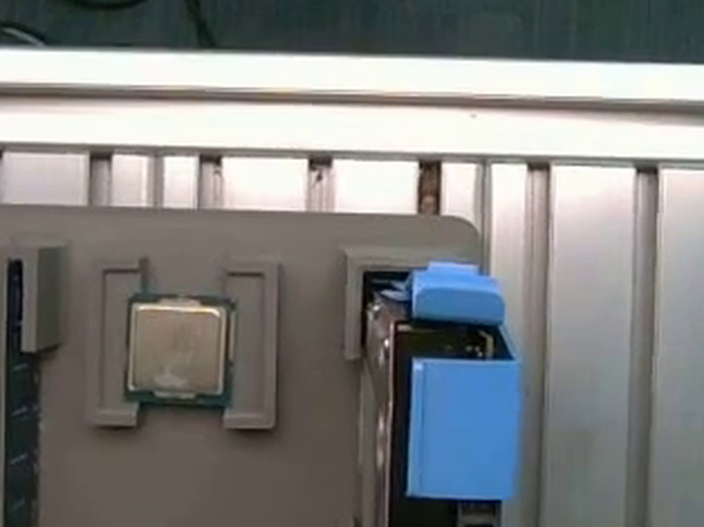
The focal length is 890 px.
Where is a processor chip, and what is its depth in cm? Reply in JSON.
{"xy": [176, 366], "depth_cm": 30.2}
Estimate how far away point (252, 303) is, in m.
0.31
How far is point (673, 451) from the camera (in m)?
0.33
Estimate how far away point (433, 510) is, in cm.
16.9
